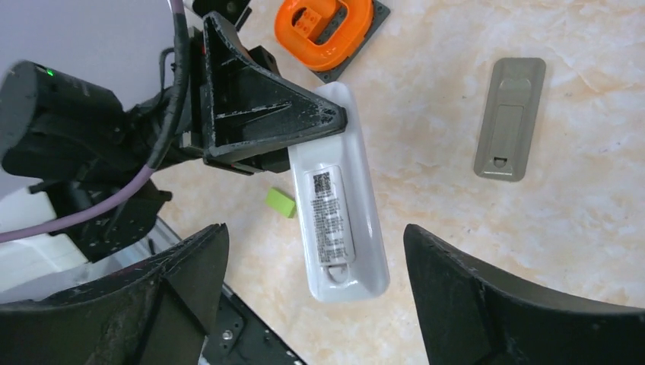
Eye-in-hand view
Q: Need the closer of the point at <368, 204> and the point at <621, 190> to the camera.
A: point at <368, 204>
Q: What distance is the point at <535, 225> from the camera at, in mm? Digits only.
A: 338
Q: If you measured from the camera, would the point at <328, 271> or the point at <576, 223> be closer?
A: point at <328, 271>
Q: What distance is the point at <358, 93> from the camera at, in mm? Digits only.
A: 448
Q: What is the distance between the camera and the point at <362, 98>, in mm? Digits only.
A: 444
